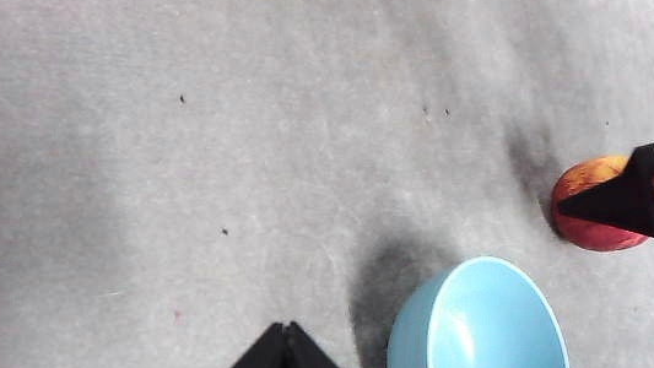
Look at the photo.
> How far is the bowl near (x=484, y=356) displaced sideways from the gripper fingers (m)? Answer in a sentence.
The side-to-side move that centers the gripper on the bowl near (x=484, y=356) is 0.129 m right.
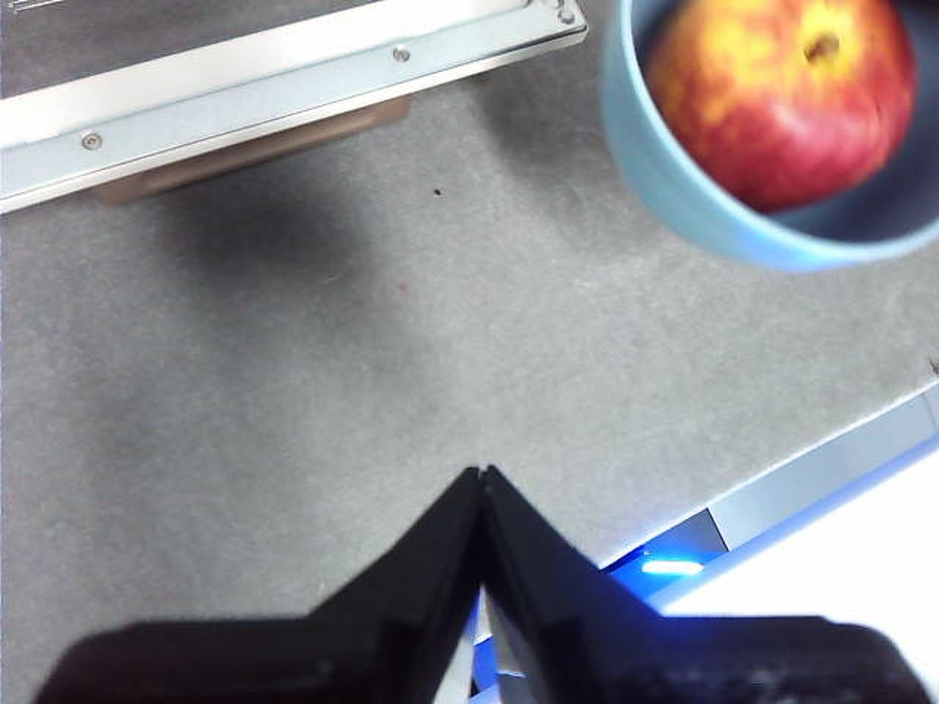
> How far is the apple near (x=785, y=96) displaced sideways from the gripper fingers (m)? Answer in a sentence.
The side-to-side move that centers the gripper on the apple near (x=785, y=96) is 0.101 m right.
